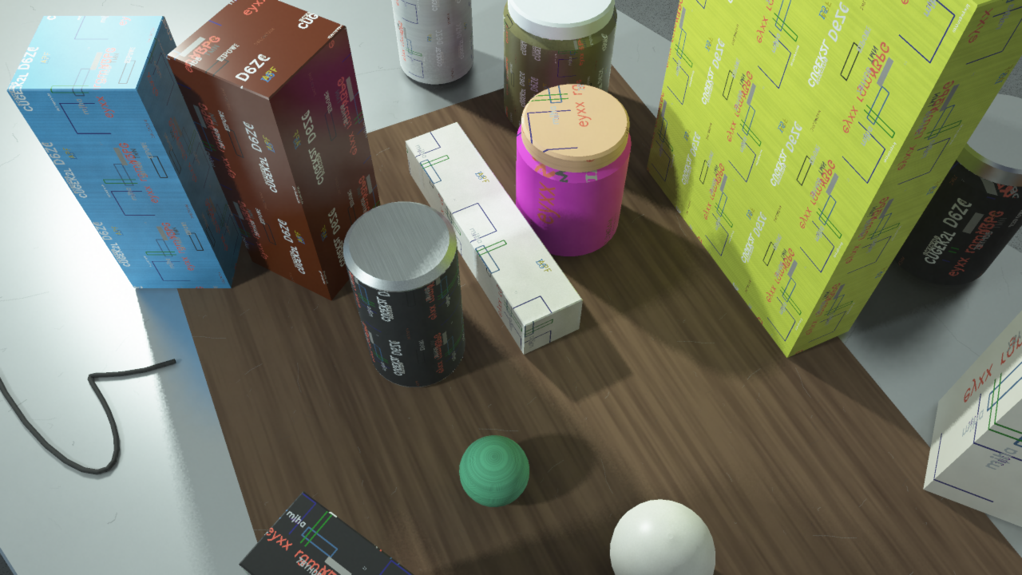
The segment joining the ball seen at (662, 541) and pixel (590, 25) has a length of 364 mm.
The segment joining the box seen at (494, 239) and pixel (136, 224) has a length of 239 mm.
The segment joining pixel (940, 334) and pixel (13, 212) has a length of 701 mm.
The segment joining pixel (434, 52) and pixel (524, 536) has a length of 406 mm.
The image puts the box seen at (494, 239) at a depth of 593 mm.
